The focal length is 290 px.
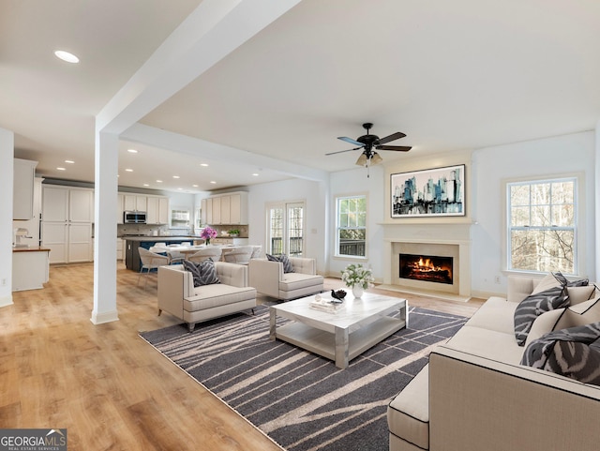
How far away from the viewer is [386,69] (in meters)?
2.64

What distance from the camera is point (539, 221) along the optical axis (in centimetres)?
469

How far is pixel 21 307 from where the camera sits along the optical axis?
4.39 metres

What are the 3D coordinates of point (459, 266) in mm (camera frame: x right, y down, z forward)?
(2908, 750, 5332)

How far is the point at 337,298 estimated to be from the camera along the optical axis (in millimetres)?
3361

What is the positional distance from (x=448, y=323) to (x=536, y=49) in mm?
3011

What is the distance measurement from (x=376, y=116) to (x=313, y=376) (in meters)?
3.04

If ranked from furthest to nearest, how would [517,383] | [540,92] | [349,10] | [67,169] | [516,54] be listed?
1. [67,169]
2. [540,92]
3. [516,54]
4. [349,10]
5. [517,383]

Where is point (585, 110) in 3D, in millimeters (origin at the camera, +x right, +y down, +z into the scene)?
(3409, -1377, 3500)

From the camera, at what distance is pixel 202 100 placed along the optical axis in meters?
3.29

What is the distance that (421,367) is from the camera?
258 cm

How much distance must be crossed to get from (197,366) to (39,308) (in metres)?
3.45

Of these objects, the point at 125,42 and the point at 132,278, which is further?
the point at 132,278

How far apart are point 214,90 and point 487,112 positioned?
10.6 ft

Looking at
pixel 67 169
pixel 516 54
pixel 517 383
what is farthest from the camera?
pixel 67 169

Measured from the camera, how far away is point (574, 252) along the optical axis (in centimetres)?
439

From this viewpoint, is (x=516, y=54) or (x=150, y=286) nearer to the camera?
(x=516, y=54)

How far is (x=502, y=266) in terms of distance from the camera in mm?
4969

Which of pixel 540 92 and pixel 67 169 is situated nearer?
pixel 540 92

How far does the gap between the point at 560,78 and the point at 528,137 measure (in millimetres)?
2077

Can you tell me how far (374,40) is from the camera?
223cm

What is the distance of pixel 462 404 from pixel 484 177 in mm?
5011

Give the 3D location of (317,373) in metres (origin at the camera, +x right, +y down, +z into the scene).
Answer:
(0.15, 1.24, 2.46)
